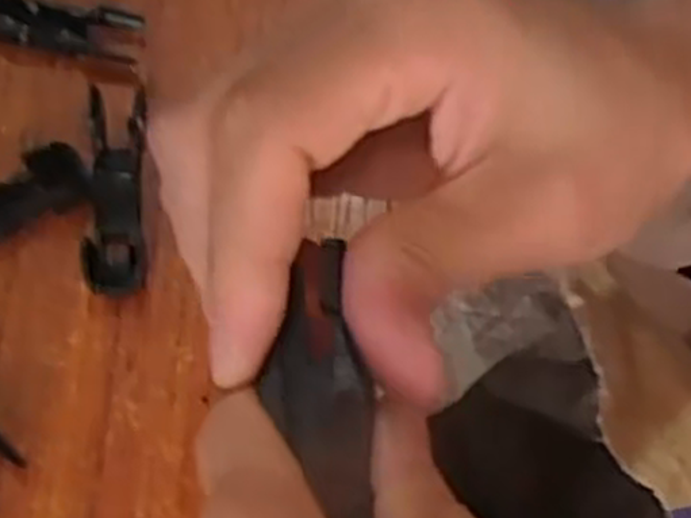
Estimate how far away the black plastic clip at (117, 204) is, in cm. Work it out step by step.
Edge pixels: (96, 86), (96, 293)
Actual size ≈ 5.2 cm
Size in pixels = 293 − 86 = 207 px
Focal length ≈ 1070 px
Depth = focal length × actual size / size in pixels = 1070 × 5.2 / 207 = 26.9 cm
